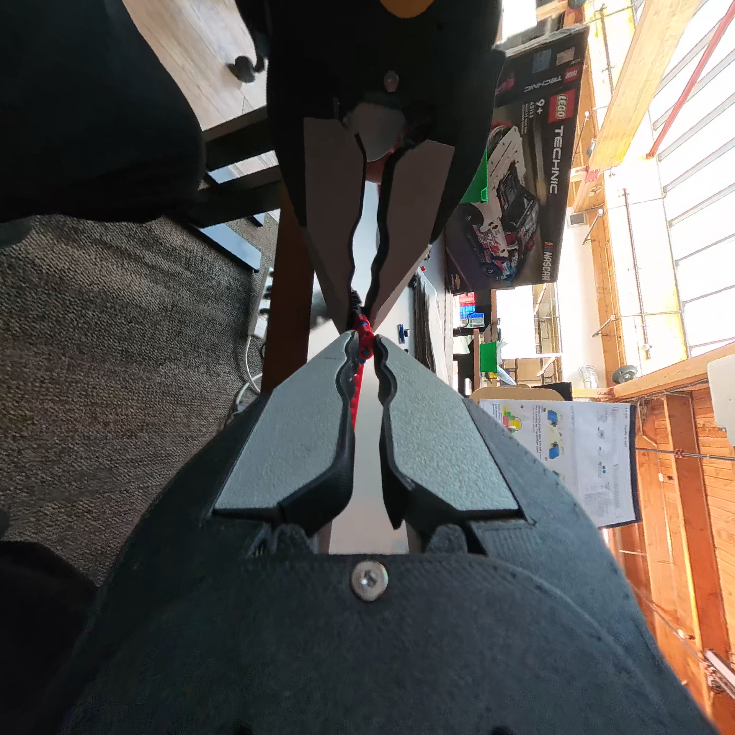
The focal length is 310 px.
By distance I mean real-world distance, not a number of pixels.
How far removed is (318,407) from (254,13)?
15.4 centimetres

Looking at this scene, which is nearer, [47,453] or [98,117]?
[98,117]

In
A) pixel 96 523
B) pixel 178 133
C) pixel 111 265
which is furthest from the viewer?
pixel 111 265

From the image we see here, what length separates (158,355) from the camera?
79.3 cm

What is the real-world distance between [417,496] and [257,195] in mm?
886

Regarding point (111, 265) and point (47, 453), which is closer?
point (47, 453)

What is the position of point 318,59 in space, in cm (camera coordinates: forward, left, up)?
(11.0, 1.8, 11.0)

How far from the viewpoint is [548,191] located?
659mm

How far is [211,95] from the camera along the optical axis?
962mm

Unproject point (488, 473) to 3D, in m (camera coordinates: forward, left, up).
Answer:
(0.072, -0.028, -0.025)

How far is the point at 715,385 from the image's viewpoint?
270.3 cm

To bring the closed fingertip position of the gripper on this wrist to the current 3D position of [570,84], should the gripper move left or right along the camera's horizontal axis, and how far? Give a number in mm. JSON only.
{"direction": "right", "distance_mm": 362}

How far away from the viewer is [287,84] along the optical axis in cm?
11.5

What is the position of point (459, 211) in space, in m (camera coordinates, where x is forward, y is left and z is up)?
(0.730, -0.219, 0.370)

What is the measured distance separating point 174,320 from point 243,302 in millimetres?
278

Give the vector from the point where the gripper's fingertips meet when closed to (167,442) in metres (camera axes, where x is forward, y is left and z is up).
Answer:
(0.655, 0.525, -0.211)

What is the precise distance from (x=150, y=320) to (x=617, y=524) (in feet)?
4.061

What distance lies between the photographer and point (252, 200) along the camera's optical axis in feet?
2.584

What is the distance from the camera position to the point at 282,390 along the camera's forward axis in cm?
9.8

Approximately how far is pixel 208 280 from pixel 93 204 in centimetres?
74.3

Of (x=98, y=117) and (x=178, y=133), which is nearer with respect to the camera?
(x=98, y=117)

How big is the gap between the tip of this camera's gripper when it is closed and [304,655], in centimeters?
12.3

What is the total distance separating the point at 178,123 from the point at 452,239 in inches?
25.39

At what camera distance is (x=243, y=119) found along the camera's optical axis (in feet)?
2.632

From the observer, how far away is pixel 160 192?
0.938 feet

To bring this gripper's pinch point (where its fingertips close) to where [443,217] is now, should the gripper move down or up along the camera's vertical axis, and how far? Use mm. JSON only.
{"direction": "up", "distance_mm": 56}

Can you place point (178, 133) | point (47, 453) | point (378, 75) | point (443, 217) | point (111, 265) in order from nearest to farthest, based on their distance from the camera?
point (378, 75) → point (443, 217) → point (178, 133) → point (47, 453) → point (111, 265)
